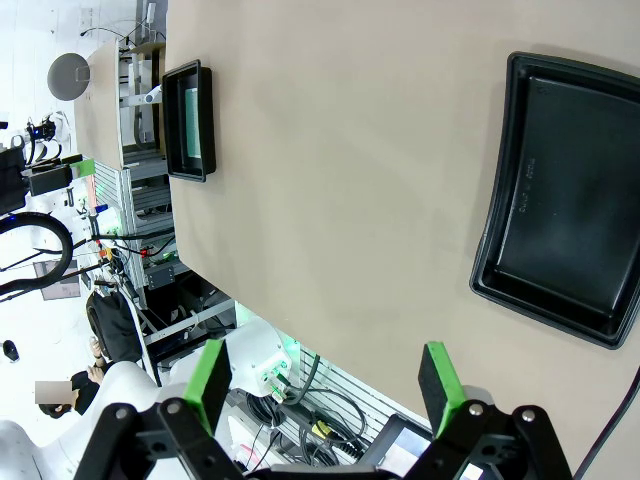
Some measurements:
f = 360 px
the spot at <112, 73> depth (from camera): 119.4 cm
camera-to-spot at <87, 125> distance: 164.1 cm
depth at the spot at <148, 13>: 229.5 cm
